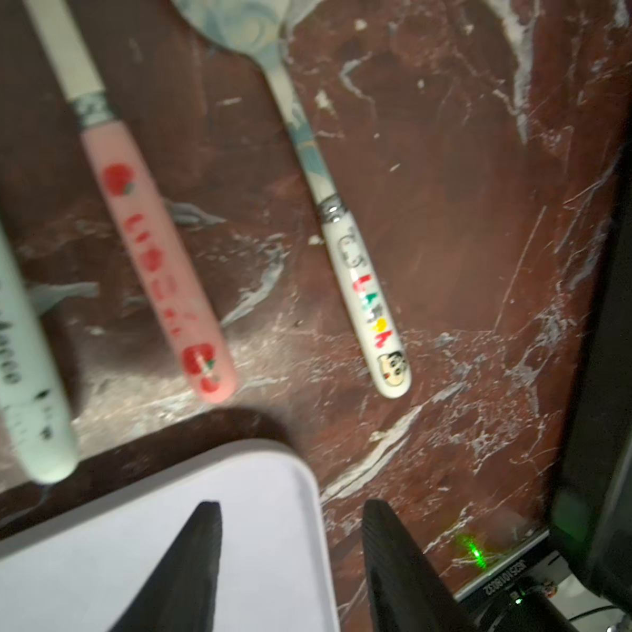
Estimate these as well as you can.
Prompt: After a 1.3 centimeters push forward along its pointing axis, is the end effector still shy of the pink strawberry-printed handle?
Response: Yes.

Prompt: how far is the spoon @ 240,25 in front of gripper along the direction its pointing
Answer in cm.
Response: 5.2 centimeters ahead.

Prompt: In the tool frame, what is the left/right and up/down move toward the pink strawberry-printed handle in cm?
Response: Move 3.4 centimeters left and 5.8 centimeters up to align with the pink strawberry-printed handle.

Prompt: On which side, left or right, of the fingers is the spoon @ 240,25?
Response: Confirmed: left.

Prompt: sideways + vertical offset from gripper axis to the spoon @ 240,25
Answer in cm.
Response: To line the gripper up with the spoon @ 240,25 in its own frame, it should move 1.3 centimeters left and 10.9 centimeters up.

